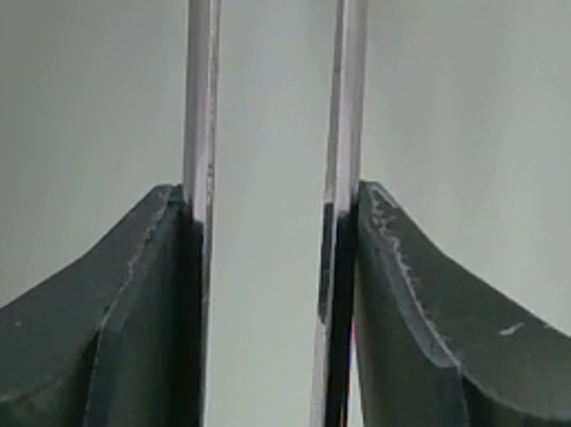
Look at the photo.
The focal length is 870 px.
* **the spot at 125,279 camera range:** 101 mm
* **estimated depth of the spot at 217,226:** 235 mm
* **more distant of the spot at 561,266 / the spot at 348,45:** the spot at 561,266
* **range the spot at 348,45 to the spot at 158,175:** 60 mm
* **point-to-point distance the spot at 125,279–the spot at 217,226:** 134 mm
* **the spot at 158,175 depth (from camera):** 227 mm
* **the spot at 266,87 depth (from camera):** 218 mm
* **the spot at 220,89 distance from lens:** 217 mm
